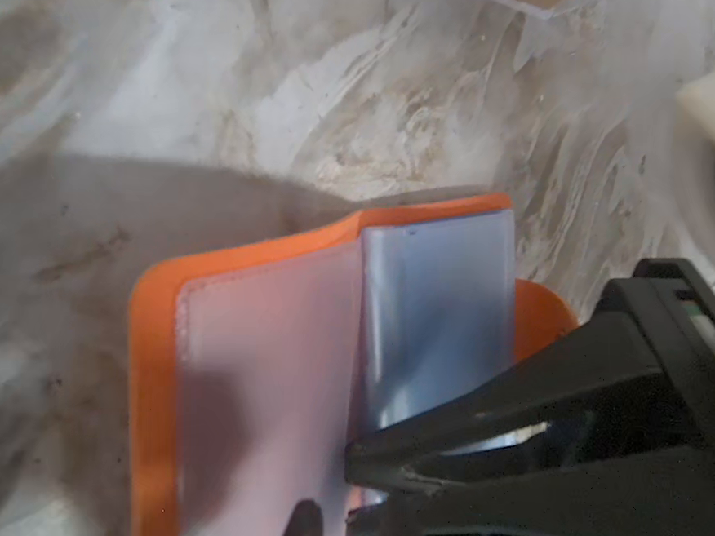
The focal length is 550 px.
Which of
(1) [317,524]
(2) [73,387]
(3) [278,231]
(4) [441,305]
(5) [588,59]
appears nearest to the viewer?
(1) [317,524]

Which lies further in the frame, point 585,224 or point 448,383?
point 585,224

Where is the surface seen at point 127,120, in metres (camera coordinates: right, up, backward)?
(-0.047, 0.028, -0.110)

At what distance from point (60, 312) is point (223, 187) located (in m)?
0.041

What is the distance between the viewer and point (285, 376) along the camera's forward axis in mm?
122

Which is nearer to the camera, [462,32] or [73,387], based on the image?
[73,387]

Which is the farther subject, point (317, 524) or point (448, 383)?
point (448, 383)

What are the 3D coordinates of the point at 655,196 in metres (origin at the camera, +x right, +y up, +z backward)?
(0.156, 0.036, -0.287)

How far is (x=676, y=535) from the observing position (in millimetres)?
110

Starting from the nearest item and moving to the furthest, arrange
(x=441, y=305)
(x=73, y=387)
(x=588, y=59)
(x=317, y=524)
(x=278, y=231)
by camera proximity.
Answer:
(x=317, y=524) < (x=73, y=387) < (x=278, y=231) < (x=441, y=305) < (x=588, y=59)

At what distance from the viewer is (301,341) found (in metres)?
0.126

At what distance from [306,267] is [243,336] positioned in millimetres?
23

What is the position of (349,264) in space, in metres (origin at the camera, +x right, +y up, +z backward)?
(-0.002, 0.001, -0.142)

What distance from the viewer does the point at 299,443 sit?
0.428 feet

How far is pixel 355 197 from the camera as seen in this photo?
0.152 meters

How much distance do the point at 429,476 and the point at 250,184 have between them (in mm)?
84

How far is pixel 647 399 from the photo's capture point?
13.7 cm

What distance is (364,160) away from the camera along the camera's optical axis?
15.3cm

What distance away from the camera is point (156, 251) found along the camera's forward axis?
0.386 ft

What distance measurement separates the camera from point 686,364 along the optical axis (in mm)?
133

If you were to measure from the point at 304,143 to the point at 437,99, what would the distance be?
0.053 meters

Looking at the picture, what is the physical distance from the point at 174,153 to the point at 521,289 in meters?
0.133
